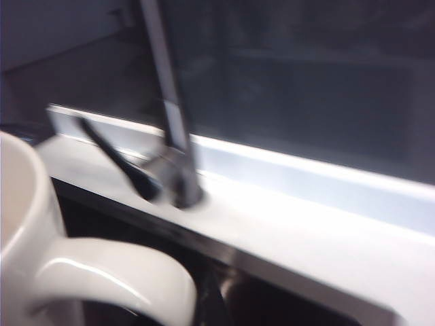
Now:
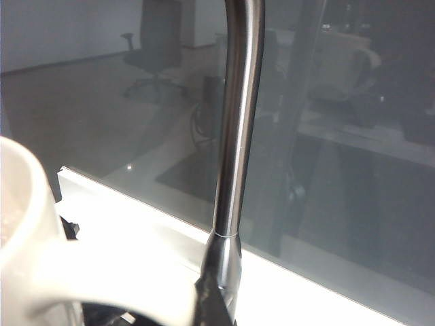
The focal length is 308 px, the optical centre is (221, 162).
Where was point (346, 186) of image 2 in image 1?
[269, 54]
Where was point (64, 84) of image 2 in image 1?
[39, 24]
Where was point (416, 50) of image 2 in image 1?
out of view
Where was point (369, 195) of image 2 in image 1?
[287, 58]
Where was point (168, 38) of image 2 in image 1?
out of view
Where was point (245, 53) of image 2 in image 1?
out of view
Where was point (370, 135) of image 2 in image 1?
out of view
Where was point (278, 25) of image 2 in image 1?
out of view
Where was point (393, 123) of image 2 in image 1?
out of view
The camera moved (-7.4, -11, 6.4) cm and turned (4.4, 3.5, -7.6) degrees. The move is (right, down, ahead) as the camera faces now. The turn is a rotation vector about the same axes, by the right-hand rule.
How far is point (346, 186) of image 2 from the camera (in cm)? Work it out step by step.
In image 1: (269, 54)
Lens distortion: small
With the camera's turn undone = (269, 54) rotated by (-4.4, -3.5, 7.6) degrees = (261, 86)
Parallax in y = 86 - 186 = -100 px
Pixels from centre = 86 - 162 = -76 px
Depth = (focal length · move down - pixels from centre · move ahead) / parallax = (308 · (-11) - (-76) · 6.4) / (-100) = (-3388 - (-486.4)) / (-100) = -2901.6 / (-100) = 29.0 cm
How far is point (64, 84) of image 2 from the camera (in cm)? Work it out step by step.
In image 1: (39, 24)
Lens distortion: small
With the camera's turn undone = (39, 24) rotated by (-4.4, -3.5, 7.6) degrees = (38, 23)
Parallax in y = 23 - 84 = -61 px
Pixels from centre = 23 - 162 = -139 px
Depth = (focal length · move down - pixels from centre · move ahead) / parallax = (308 · (-11) - (-139) · 6.4) / (-61) = (-3388 - (-889.6)) / (-61) = -2498.4 / (-61) = 41.0 cm
